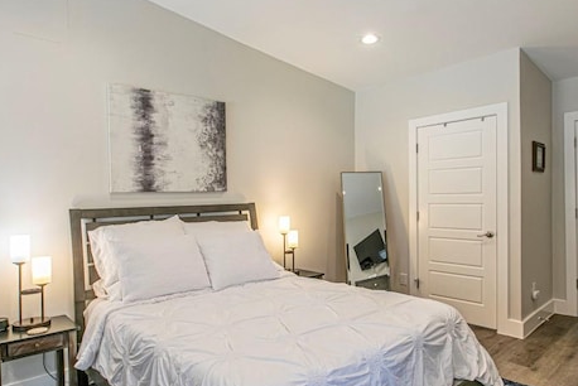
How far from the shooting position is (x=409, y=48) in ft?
12.7

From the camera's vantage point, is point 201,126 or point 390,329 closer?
point 390,329

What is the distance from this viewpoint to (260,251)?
311cm

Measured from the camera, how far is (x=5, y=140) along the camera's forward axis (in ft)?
8.33

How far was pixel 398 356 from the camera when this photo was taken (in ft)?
5.48

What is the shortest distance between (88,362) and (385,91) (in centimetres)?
411

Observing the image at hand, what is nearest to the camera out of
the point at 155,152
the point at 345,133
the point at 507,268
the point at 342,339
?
the point at 342,339

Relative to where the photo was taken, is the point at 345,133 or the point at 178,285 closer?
the point at 178,285

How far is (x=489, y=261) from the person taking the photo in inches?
153

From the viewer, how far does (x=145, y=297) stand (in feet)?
7.98

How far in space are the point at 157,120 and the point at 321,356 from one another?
7.86 ft

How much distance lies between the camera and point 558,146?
4582mm

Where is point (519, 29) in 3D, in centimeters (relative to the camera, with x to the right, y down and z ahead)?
(191, -135, 341)

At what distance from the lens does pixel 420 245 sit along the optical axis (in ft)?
14.6

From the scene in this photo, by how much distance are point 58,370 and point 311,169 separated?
3.02 meters

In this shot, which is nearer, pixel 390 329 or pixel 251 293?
pixel 390 329

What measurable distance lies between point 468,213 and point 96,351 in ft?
11.7

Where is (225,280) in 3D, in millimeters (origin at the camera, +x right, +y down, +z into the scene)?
(-455, 630, 2778)

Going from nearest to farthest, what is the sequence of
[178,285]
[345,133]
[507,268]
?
[178,285] < [507,268] < [345,133]

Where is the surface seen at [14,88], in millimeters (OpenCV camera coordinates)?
(-1774, -666, 2589)

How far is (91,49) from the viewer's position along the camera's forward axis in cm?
293

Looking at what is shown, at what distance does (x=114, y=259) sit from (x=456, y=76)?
3684 millimetres

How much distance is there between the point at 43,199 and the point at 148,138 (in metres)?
0.87
